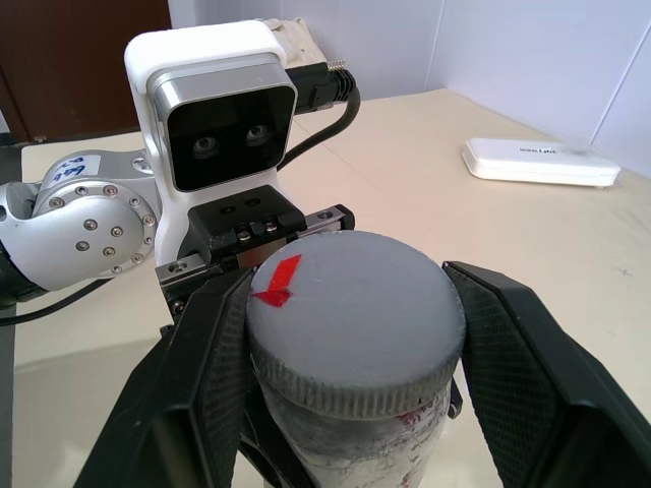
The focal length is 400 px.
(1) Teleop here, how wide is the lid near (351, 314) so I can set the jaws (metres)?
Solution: 0.045 metres
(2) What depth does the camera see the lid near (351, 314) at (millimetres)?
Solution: 84 millimetres
